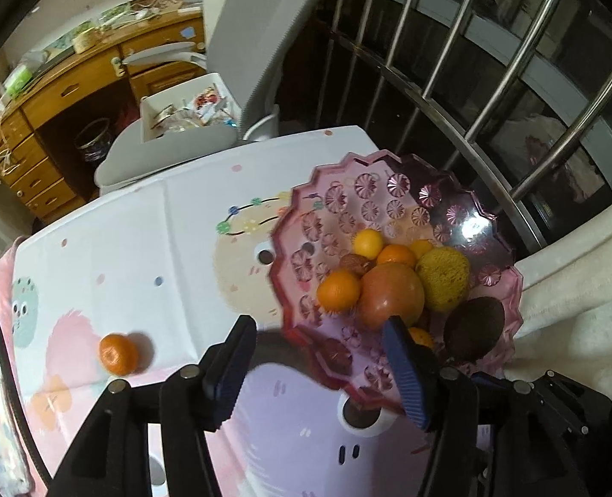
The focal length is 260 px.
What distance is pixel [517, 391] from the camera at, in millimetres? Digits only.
57
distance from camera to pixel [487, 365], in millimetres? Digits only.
190
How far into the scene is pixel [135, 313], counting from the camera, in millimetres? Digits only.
243
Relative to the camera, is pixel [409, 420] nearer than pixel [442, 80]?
Yes.
